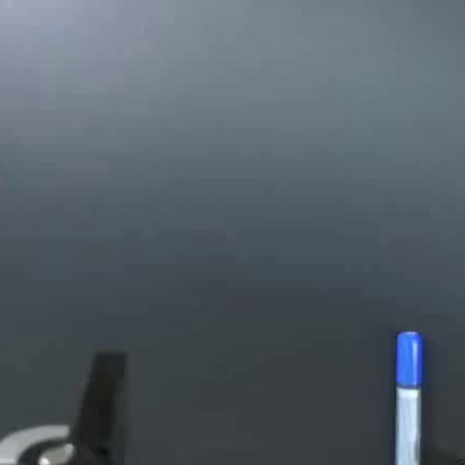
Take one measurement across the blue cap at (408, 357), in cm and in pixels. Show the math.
Physical size: about 4.0 cm
Endpoints: (408, 331), (408, 386)
Size in the image = 386 - 331 = 55 px
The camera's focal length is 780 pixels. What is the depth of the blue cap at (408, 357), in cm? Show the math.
Depth = focal length * physical size / size in the image = 780 * 4.0 / 55 = 56.7 cm
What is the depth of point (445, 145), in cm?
54.1
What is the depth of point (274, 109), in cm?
56.1
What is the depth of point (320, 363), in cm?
58.6
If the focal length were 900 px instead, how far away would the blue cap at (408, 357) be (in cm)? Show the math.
Depth = focal length * physical size / size in the image = 900 * 4.0 / 55 = 65.5 cm
